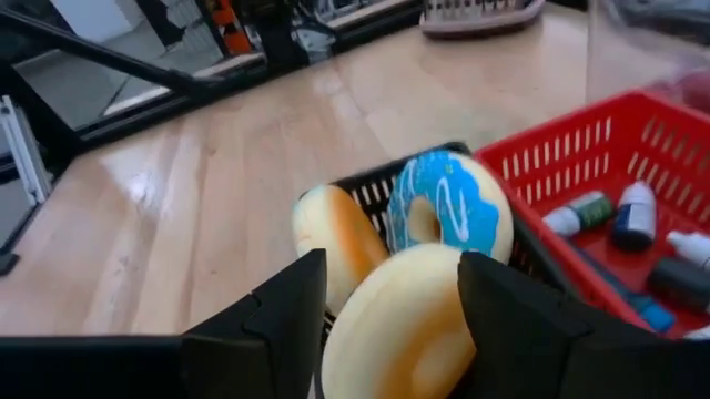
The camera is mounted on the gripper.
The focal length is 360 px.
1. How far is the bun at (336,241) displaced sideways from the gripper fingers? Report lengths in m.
About 0.020 metres left, I think.
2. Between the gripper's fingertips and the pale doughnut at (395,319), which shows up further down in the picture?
The pale doughnut at (395,319) is further down in the picture.
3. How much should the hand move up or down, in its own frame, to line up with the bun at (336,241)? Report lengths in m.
Move the gripper 0.026 metres down.
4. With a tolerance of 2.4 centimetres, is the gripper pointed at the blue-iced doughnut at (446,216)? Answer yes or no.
no
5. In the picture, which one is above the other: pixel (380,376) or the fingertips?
The fingertips appear above pixel (380,376) in the picture.
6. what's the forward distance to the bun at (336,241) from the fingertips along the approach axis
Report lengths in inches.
That'd be 2.5 inches.
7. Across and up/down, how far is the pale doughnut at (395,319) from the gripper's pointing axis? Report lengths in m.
Go 0.003 metres right and 0.028 metres down.
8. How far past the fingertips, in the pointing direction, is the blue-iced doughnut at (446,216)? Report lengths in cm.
7.0 centimetres in the pointing direction.
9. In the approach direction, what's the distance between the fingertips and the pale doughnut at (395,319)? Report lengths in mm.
About 8 millimetres, forward only.
